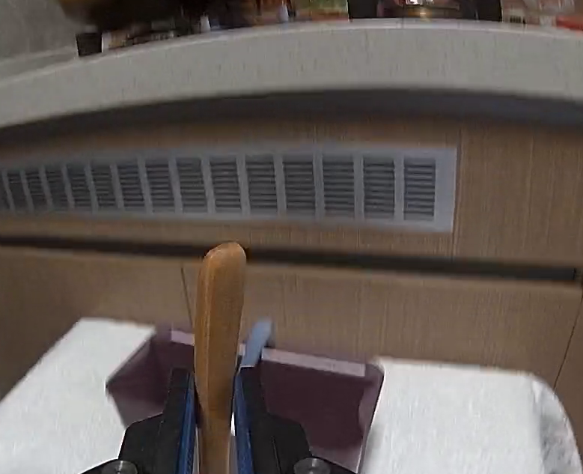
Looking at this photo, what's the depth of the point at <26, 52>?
80.0 cm.
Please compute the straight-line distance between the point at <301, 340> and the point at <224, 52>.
About 30.7 cm apart.
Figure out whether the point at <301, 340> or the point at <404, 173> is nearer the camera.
The point at <404, 173> is nearer the lens.
